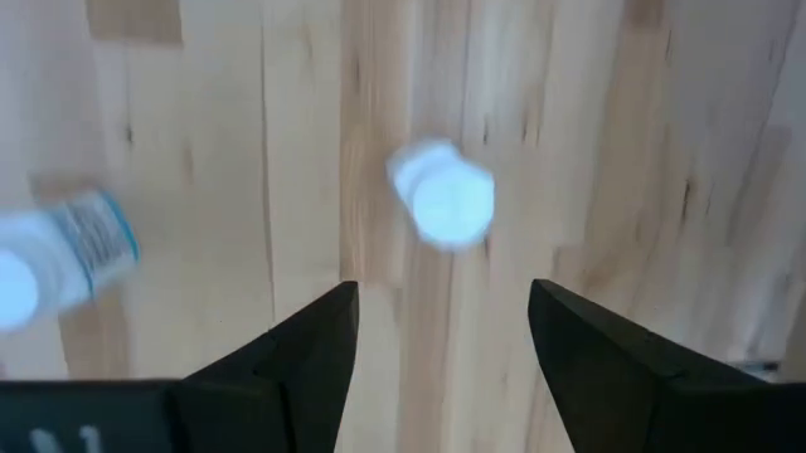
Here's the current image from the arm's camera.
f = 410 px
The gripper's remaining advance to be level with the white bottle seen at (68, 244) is 0.082 metres.
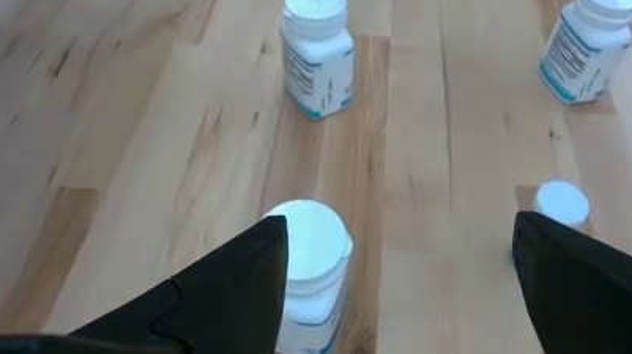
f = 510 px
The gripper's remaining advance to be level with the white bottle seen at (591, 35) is 0.265 metres.
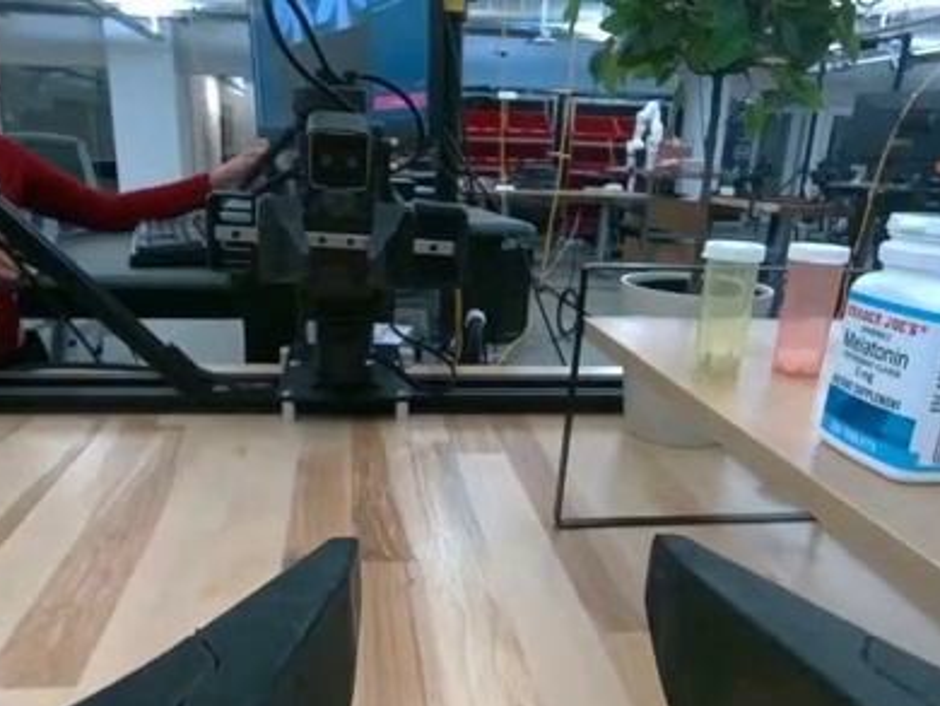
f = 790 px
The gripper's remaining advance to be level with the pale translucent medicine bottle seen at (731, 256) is 0.266 metres.
